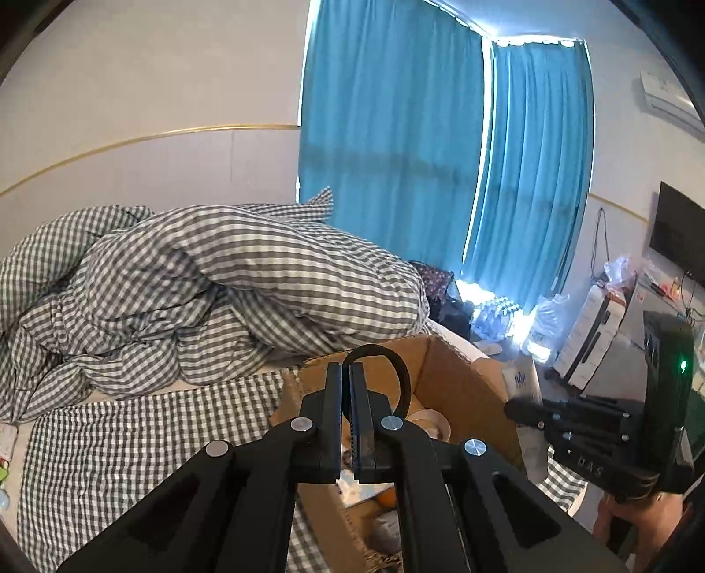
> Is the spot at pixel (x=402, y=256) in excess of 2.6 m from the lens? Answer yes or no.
No.
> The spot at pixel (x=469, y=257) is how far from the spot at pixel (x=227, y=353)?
About 2.31 m.
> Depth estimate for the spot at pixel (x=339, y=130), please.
About 1.29 m.
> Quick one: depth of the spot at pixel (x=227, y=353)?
About 0.49 m.
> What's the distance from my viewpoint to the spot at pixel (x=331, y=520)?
About 0.21 m.
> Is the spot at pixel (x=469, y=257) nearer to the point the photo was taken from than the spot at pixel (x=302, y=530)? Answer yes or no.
No.
